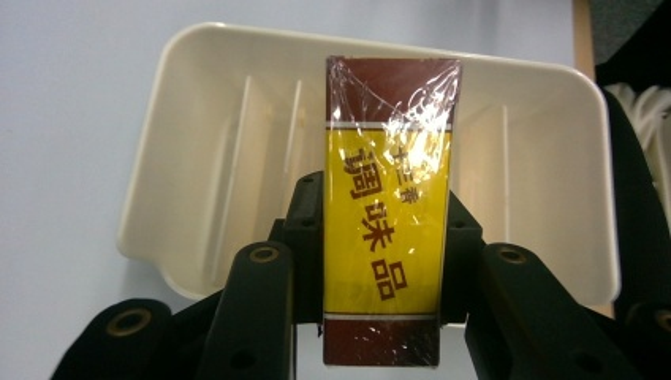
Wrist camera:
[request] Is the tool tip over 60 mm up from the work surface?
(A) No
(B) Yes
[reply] B
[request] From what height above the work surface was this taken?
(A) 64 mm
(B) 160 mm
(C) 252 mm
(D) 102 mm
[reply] C
